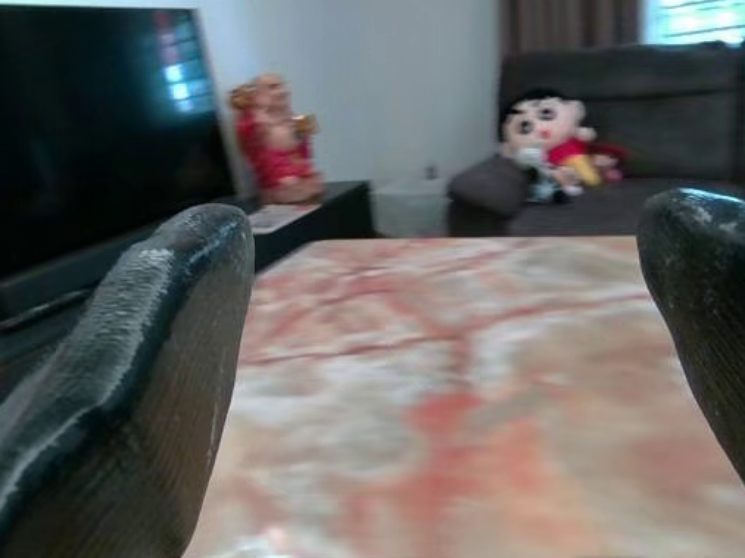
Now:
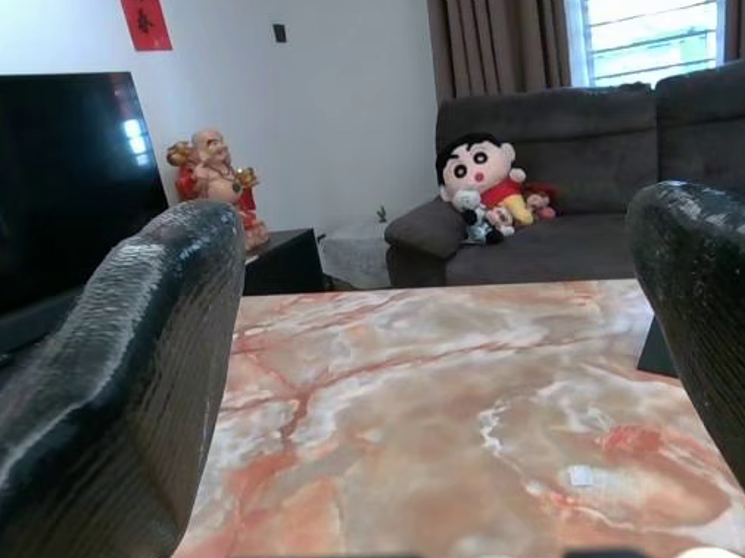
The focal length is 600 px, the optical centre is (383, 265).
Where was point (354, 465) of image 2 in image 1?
[548, 408]
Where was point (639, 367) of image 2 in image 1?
out of view
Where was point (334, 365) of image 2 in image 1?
[480, 309]
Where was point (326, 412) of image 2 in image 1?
[494, 354]
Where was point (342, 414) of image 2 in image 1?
[512, 357]
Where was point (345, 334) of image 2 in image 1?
[477, 279]
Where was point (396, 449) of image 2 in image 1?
[589, 394]
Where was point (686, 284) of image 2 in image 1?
on the gripper
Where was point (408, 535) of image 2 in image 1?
[644, 479]
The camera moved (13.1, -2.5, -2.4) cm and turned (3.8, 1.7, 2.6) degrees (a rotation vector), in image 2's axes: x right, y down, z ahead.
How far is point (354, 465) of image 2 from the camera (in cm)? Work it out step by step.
Match in image 1: (548, 408)
Lens distortion: small
Corrected for the turn = (548, 408) rotated by (-3.8, -1.7, -2.6) degrees = (539, 442)
Shift in x = 539 − 354 = 185 px
Pixels from centre = 539 − 383 = 156 px
Depth = (focal length × move right − pixels from centre × move ahead) ÷ shift = (600 × 13.1 − 156 × (-2.4)) ÷ 185 = (7860 − (-374.4)) ÷ 185 = 8234.4 ÷ 185 = 44.5 cm
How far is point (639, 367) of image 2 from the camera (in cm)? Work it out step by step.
Match in image 1: out of view, so can't triangulate
Estimated depth ≈ 49.8 cm
